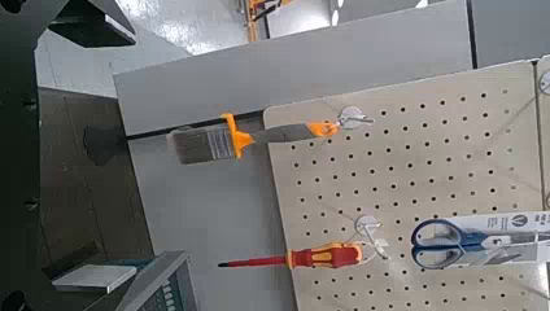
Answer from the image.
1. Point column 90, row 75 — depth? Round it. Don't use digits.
one hundred fifteen centimetres
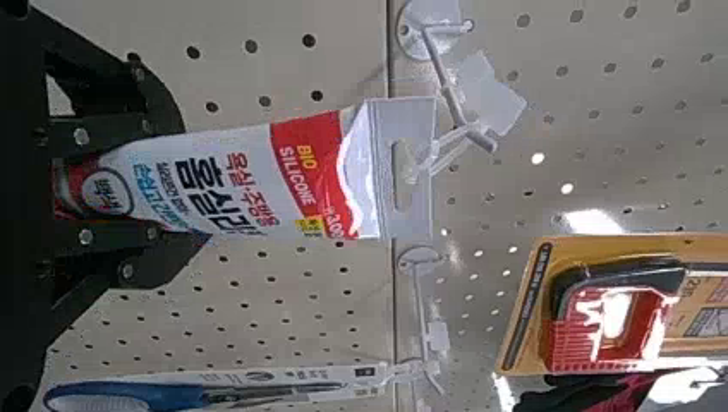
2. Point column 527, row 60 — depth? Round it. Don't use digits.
twenty centimetres
